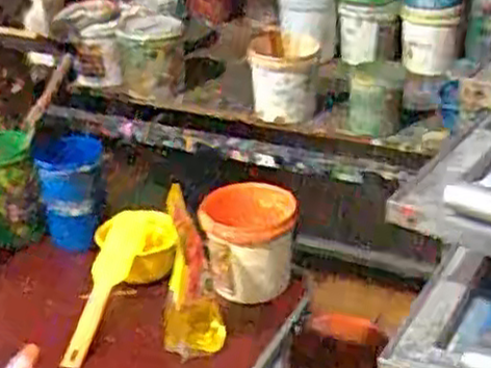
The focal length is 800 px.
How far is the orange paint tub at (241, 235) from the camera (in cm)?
110.1
